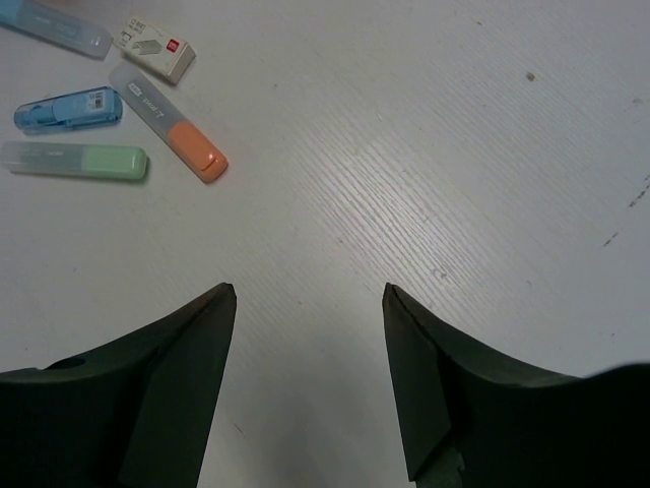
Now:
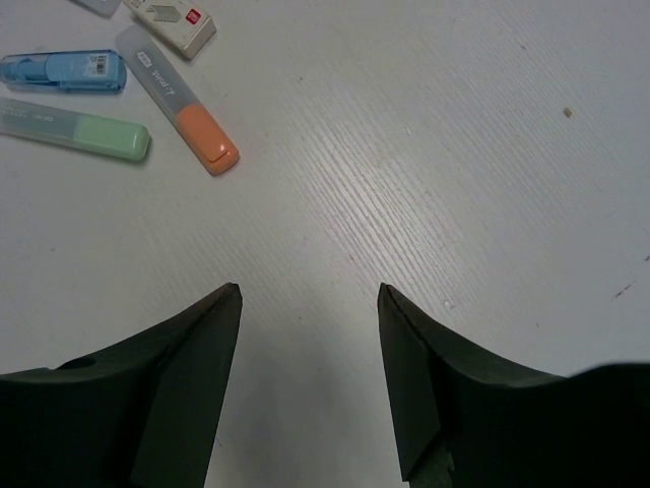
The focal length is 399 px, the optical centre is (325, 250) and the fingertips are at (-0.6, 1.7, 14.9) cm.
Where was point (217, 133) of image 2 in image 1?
[205, 144]
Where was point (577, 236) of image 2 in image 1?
[557, 192]
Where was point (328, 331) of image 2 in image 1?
[327, 313]
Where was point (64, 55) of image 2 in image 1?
[67, 97]
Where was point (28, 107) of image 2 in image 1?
[42, 146]
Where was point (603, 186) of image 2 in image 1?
[576, 141]
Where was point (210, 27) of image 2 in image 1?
[189, 53]
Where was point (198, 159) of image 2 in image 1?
[191, 170]
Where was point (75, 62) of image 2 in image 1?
[77, 102]
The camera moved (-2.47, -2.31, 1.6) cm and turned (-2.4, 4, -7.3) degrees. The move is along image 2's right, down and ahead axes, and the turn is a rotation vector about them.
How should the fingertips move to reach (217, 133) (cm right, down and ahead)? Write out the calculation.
Match in image 1: (205, 144)
Lens distortion: small
Without the rotation = (205, 144) rotated by (2.4, -4, 7.3) degrees = (188, 106)
Shift in x = 188 - 217 = -29 px
Pixels from centre = 188 - 325 = -137 px
Depth = (focal length * move right - pixels from centre * move ahead) / shift = (399 * (-2.47) - (-137) * 1.6) / (-29) = (-985.53 - (-219.2)) / (-29) = -766.33 / (-29) = 26.4 cm
Right of the camera = (x - centre x) * depth / focal length = (217 - 325) * 26.4 / 399 = -7.1 cm
Down from the camera = (y - centre y) * depth / focal length = (133 - 250) * 26.4 / 399 = -7.7 cm
Offset = (right, down, depth) - fingertips = (-7.1, -7.7, 26.4) - (-0.6, 1.7, 14.9) = (-6.5, -9.4, 11.5) cm
If I closed now, would that point be between the fingertips? no
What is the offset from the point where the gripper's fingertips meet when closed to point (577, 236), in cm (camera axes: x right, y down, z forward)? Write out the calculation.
Match in image 1: (557, 192)
Lens distortion: small
Without the rotation = (557, 192) rotated by (2.4, -4, 7.3) degrees = (529, 205)
Shift in x = 529 - 577 = -48 px
Pixels from centre = 529 - 325 = 204 px
Depth = (focal length * move right - pixels from centre * move ahead) / shift = (399 * (-2.47) - 204 * 1.6) / (-48) = (-985.53 - 326.4) / (-48) = -1311.93 / (-48) = 27.3 cm
Right of the camera: about 17.5 cm
Down from the camera: about -1.0 cm
Offset = (right, down, depth) - fingertips = (17.5, -1.0, 27.3) - (-0.6, 1.7, 14.9) = (18.1, -2.7, 12.4) cm
If I closed now, would that point be between the fingertips? no
